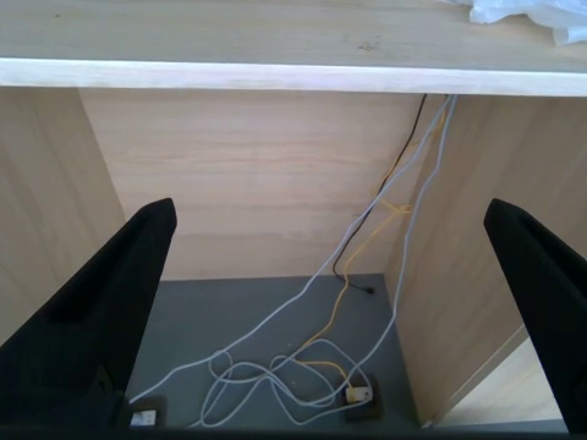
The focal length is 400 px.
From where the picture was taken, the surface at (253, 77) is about 25.2 cm away.
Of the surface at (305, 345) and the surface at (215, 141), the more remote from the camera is the surface at (305, 345).
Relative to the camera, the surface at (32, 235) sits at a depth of 63.0 cm.
